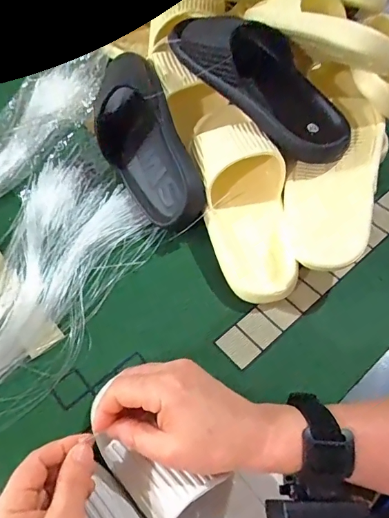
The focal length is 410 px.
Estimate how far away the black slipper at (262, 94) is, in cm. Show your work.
Edges: (188, 19), (343, 156)
Actual size across the line of sight ≈ 24.3 cm
Apparent size = sqrt((343 - 188)^2 + (156 - 19)^2) = 207 px
Depth = focal length * actual size / apparent size = 410 * 24.3 / 207 = 48.1 cm
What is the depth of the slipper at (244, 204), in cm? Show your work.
Edges: (227, 105), (266, 304)
Actual size across the line of sight ≈ 23.2 cm
Apparent size = sqrt((266 - 227)^2 + (304 - 105)^2) = 203 px
Depth = focal length * actual size / apparent size = 410 * 23.2 / 203 = 46.9 cm
